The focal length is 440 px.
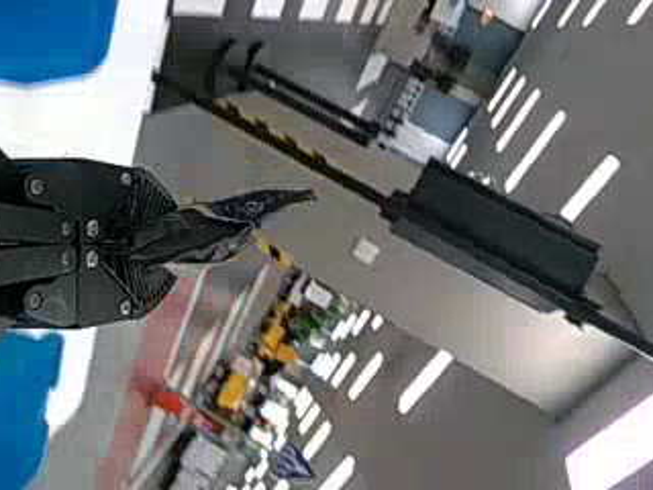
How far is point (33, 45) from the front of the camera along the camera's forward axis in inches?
11.49

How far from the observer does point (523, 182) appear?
19.001 ft

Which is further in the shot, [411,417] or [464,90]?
[464,90]

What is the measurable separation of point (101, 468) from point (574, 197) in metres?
5.285

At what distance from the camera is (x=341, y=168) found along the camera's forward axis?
247.6cm

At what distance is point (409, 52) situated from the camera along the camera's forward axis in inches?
263.06

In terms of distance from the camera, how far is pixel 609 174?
3.758 m

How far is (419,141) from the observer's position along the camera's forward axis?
12784 mm

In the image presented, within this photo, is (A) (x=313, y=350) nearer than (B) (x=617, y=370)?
No

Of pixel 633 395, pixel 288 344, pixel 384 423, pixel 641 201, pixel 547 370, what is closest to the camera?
pixel 633 395

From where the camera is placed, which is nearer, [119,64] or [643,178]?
[119,64]

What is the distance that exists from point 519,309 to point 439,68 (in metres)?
11.600

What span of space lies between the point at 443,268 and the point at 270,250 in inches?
41.19

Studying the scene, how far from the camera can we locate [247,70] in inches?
102.18

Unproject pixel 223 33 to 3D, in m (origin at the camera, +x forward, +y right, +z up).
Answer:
(2.194, -0.517, 1.063)

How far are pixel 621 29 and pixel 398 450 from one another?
5746mm

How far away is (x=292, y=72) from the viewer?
11.477 ft

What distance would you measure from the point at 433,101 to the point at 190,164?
11.260m

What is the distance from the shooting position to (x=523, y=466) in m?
2.723

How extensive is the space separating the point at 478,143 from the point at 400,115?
3308 millimetres

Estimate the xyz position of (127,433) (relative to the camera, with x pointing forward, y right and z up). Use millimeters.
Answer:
(4594, -2096, -1993)

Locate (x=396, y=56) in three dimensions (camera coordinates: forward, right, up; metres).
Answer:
(6.579, 1.049, 2.824)

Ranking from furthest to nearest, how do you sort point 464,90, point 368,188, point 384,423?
1. point 464,90
2. point 384,423
3. point 368,188
